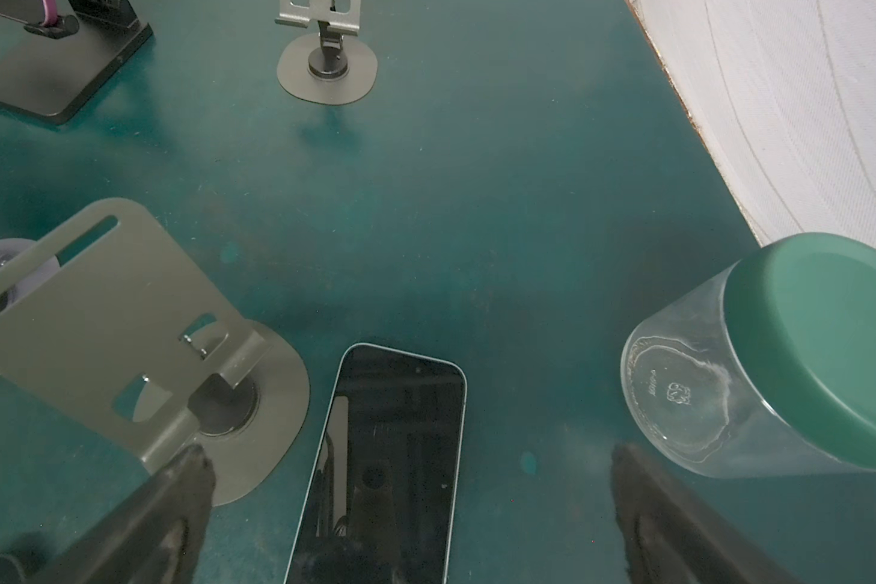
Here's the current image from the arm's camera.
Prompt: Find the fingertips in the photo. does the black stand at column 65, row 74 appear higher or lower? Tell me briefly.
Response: The black stand at column 65, row 74 is higher in the photo.

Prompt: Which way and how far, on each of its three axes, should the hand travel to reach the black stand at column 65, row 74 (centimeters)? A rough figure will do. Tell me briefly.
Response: 26 centimetres to the left, 5 centimetres up and 26 centimetres forward, gripper frame.

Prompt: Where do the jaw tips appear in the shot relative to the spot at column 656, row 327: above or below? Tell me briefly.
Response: In the shot, the jaw tips are below the spot at column 656, row 327.

